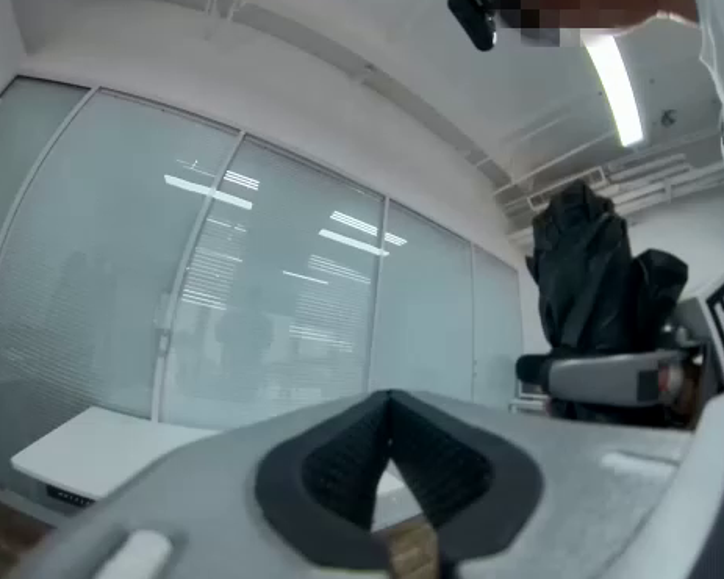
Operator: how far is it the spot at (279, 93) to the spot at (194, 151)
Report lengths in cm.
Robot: 98.8 cm.
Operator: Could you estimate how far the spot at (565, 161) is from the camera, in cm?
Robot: 243.4 cm.
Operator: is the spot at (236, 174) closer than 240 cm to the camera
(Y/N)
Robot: Y.
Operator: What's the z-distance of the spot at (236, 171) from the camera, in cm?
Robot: 138.6 cm.
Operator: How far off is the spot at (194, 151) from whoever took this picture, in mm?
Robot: 1232 mm.
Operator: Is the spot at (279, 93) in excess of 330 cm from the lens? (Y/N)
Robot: N.
